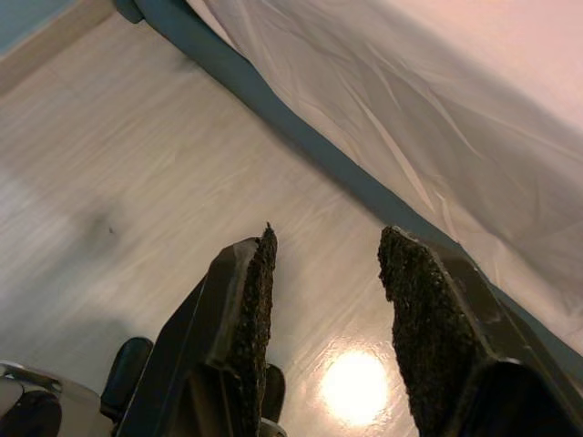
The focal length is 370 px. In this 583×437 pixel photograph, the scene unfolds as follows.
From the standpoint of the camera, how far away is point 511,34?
0.801 feet

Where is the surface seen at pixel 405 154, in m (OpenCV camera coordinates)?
(0.108, -0.058, 0.352)

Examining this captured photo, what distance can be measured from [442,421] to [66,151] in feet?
3.07

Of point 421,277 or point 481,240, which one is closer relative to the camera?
point 421,277

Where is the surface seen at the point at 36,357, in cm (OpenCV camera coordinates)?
(-46.2, 25.8, 66.9)

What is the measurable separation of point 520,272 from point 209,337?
36.0 cm

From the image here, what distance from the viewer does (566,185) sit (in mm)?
248

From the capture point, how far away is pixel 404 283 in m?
0.09

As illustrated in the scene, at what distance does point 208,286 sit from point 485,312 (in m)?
0.05

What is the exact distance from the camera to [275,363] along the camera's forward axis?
643 millimetres

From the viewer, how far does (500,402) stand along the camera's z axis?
5.9 cm

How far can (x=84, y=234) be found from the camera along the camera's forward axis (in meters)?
0.74

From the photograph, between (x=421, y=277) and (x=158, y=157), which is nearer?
(x=421, y=277)

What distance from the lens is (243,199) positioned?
2.397 feet

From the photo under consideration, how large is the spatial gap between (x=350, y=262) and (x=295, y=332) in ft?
0.52

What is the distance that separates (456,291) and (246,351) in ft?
0.13

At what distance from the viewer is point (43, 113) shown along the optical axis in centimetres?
86.2

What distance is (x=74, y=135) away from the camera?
83.1 centimetres

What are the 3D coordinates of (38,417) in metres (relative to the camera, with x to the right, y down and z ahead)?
(-0.206, 0.165, 0.301)

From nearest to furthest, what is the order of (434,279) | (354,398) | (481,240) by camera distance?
1. (434,279)
2. (481,240)
3. (354,398)

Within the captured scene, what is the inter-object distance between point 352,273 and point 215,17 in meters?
0.46

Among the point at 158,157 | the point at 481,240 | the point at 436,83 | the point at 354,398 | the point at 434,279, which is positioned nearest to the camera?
the point at 434,279

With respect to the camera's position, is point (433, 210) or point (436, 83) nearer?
point (436, 83)
